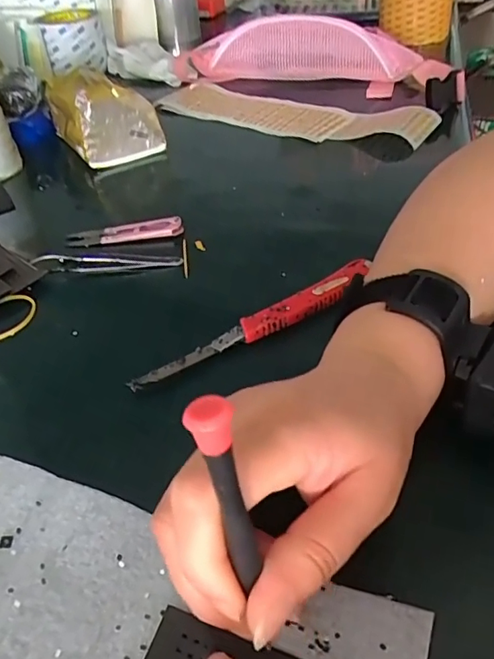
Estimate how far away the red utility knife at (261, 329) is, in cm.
32.9
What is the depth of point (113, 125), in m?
0.556
